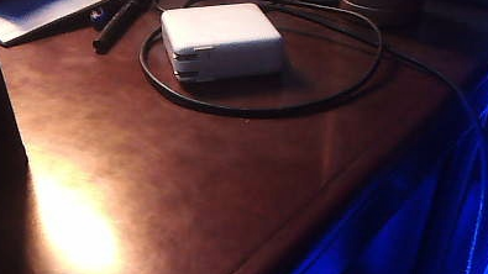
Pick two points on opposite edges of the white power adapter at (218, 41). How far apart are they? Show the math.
Real size: about 8.3 cm
Opposite edges: (166, 47), (280, 36)
Apparent size = sqrt((280 - 166)^2 + (47 - 36)^2) = 115 px
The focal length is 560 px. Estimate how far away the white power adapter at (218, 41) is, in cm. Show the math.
Distance from the camera = focal length * real size / apparent size = 560 * 8.3 / 115 = 40.4 cm
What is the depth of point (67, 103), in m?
0.39
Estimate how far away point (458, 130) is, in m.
0.42
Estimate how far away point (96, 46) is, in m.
0.45
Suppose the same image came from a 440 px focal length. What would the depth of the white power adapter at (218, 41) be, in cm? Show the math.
Distance from the camera = focal length * real size / apparent size = 440 * 8.3 / 115 = 31.8 cm
